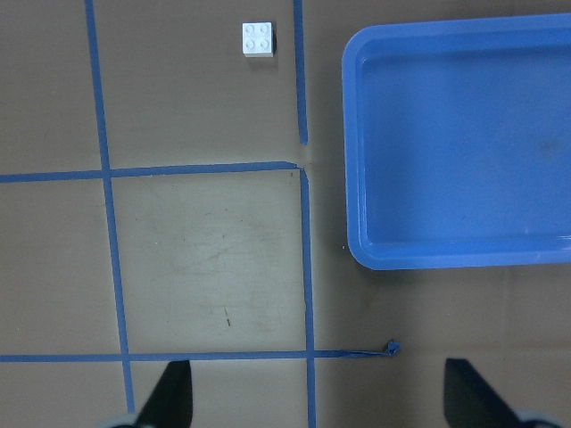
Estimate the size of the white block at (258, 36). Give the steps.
True size: about 3.7 cm
Endpoints: (258, 22), (258, 56)
Size in pixels = 56 - 22 = 34 px
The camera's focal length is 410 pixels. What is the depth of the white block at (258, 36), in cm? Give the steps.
Distance = focal length * true size / size in pixels = 410 * 3.7 / 34 = 44.6 cm
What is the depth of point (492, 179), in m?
0.482
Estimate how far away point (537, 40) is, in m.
0.450
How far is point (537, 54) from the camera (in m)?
0.459
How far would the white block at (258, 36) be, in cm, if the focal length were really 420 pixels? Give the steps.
Distance = focal length * true size / size in pixels = 420 * 3.7 / 34 = 45.7 cm
